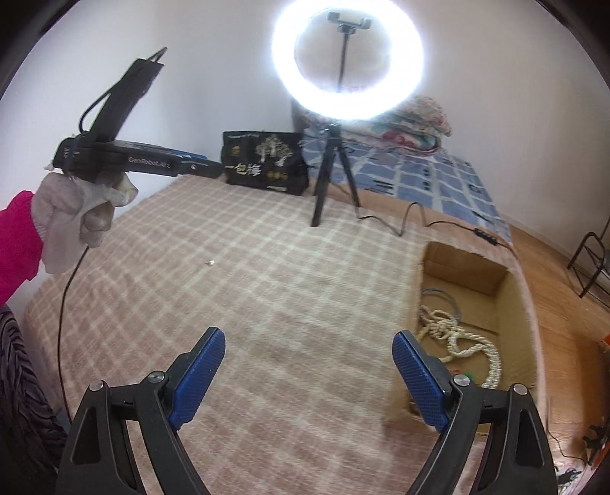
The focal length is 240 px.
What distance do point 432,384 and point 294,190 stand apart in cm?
52.3

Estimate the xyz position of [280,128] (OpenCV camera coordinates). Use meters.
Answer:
(-0.134, -0.679, 1.023)

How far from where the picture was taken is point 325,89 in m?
0.328

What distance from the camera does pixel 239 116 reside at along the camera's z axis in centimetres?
75.4

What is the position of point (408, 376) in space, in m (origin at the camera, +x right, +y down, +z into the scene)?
(0.045, 0.050, 0.089)

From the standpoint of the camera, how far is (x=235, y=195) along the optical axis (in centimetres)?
54.1

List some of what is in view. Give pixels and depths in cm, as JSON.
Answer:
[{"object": "box", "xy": [461, 267], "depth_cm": 31.4}]

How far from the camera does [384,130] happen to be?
37.53 inches

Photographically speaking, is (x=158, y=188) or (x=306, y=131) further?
(x=306, y=131)

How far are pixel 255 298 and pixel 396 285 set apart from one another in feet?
0.683

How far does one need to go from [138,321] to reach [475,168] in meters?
1.810

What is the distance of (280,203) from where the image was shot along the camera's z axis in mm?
512

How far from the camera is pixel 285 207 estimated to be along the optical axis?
497mm

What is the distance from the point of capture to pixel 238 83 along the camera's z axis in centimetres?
65.9

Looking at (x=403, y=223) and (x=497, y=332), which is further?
(x=403, y=223)

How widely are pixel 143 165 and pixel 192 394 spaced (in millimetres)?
175

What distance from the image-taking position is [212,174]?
0.226m

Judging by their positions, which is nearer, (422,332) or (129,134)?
(422,332)
